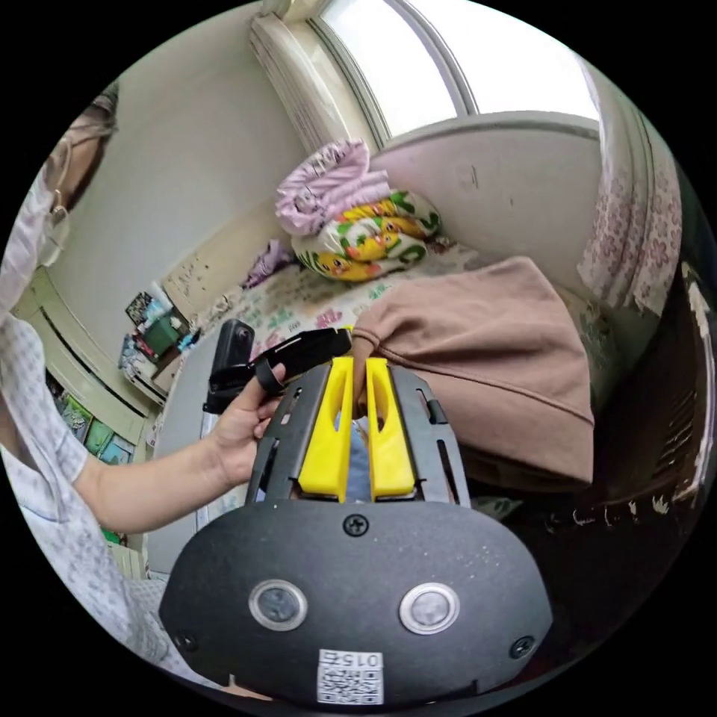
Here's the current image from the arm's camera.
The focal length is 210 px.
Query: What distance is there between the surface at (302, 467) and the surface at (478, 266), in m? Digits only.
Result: 0.93
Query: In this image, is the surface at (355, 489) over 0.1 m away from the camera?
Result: yes
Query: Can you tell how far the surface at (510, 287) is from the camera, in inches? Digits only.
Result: 11
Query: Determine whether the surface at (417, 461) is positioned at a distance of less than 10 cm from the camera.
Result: yes
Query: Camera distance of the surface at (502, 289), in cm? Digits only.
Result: 30
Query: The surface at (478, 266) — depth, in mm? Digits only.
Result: 720
